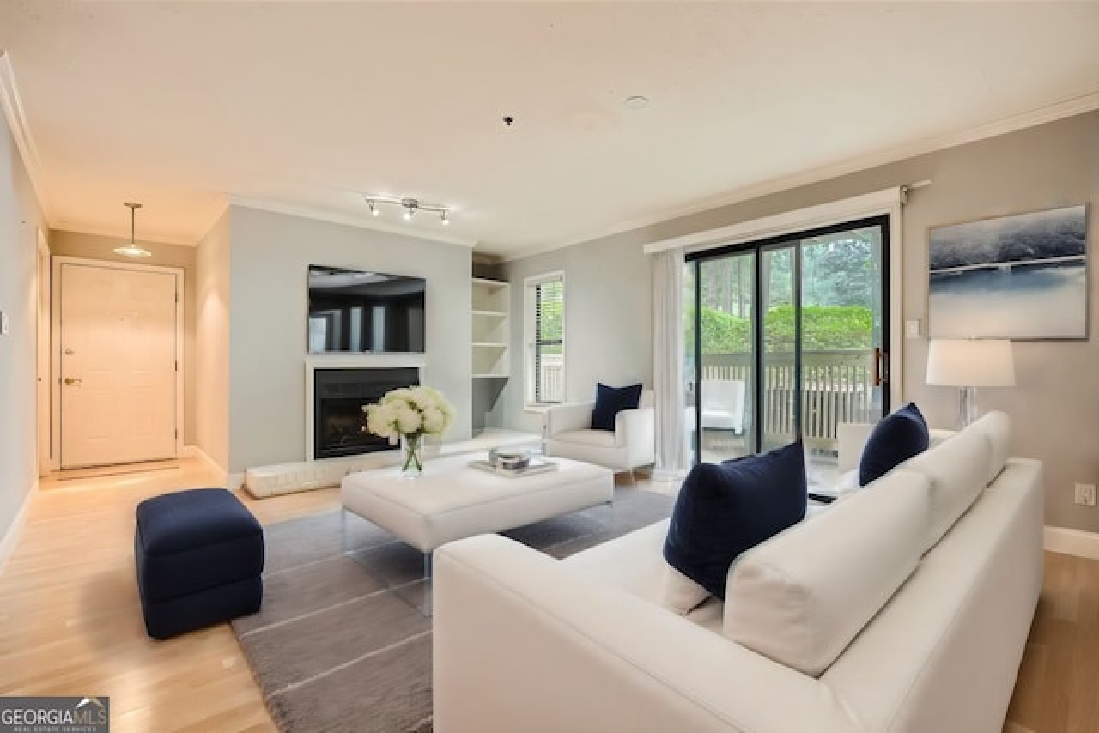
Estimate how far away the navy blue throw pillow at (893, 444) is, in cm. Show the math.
Edge pixels: (858, 468), (928, 427)
Actual size ≈ 30.0 cm
Size in the image = √((928 − 858)² + (468 − 427)²) = 81 px
Focal length ≈ 520 px
Distance = focal length × actual size ÷ size in the image = 520 × 30.0 ÷ 81 = 192.6 cm
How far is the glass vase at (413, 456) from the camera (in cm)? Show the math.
Edge pixels: (412, 437), (412, 477)
Actual size ≈ 23.0 cm
Size in the image = 477 − 437 = 40 px
Distance = focal length × actual size ÷ size in the image = 520 × 23.0 ÷ 40 = 299.0 cm
